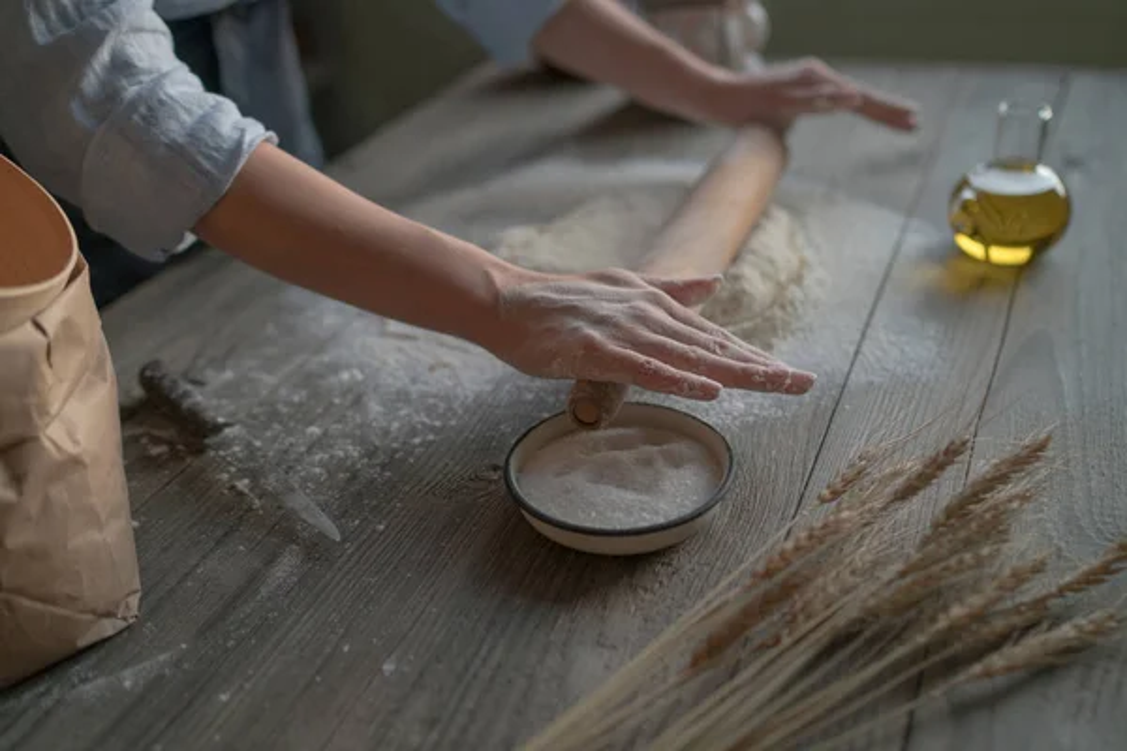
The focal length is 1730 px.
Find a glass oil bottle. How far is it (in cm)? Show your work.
Position in the image: (1011, 194)
Edge pixels: (996, 265), (1034, 104)
Size in pixels = sqrt((1034 - 996)^2 + (265 - 104)^2) = 165 px
Real size ≈ 13.2 cm
Distance = focal length * real size / size in pixels = 1730 * 13.2 / 165 = 138.4 cm
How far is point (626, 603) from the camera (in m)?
1.031
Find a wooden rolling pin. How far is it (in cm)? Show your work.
Position in the image: (699, 239)
Edge pixels: (575, 423), (774, 130)
Size in pixels = sqrt((774 - 575)^2 + (423 - 130)^2) = 354 px
Real size ≈ 27.8 cm
Distance = focal length * real size / size in pixels = 1730 * 27.8 / 354 = 135.9 cm
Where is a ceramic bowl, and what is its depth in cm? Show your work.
Position in the image: (620, 534)
Edge pixels: (509, 494), (731, 475)
Size in pixels = sqrt((731 - 509)^2 + (494 - 475)^2) = 223 px
Real size ≈ 13.5 cm
Distance = focal length * real size / size in pixels = 1730 * 13.5 / 223 = 104.7 cm
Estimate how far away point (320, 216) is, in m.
1.143
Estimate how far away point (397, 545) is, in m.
1.094
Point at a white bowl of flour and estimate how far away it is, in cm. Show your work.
Position in the image: (620, 479)
Edge pixels: (509, 487), (731, 472)
Size in pixels = sqrt((731 - 509)^2 + (487 - 472)^2) = 223 px
Real size ≈ 14.0 cm
Distance = focal length * real size / size in pixels = 1730 * 14.0 / 223 = 108.6 cm
